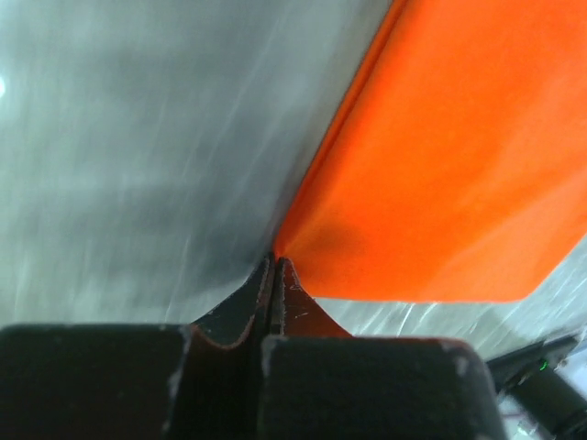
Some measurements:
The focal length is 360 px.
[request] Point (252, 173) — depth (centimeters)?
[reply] Close to 12.7 cm.
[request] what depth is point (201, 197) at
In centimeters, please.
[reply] Looks like 12.4 cm.
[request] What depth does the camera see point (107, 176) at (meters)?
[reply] 0.107 m or so.
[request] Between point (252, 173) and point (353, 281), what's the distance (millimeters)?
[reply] approx 85 mm
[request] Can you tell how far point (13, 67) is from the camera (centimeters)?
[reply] Maybe 8.3 cm.
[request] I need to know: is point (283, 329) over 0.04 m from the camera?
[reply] Yes
